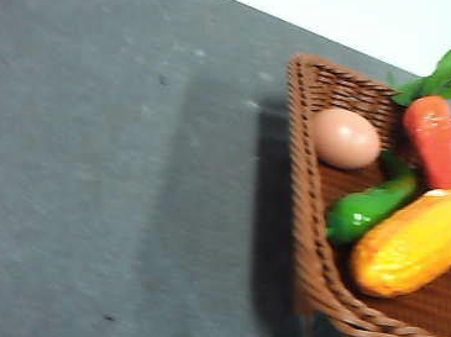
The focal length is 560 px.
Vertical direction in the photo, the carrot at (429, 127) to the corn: down.
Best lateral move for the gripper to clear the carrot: left.
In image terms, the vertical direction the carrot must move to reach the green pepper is down.
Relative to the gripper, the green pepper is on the right.
